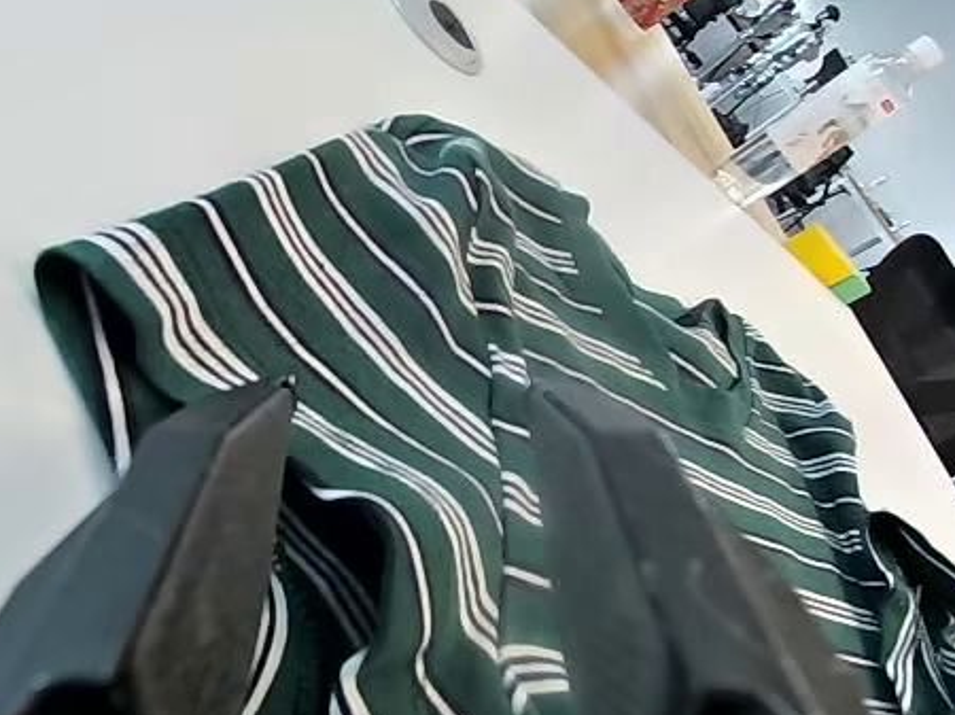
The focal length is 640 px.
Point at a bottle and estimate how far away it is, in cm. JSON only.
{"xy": [875, 85], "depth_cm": 58.4}
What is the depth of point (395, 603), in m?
0.109
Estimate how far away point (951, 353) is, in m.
1.062
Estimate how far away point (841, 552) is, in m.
0.289
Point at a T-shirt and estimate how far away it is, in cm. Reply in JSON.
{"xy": [404, 270], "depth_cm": 17.2}
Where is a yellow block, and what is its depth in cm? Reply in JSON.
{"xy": [828, 255], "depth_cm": 64.5}
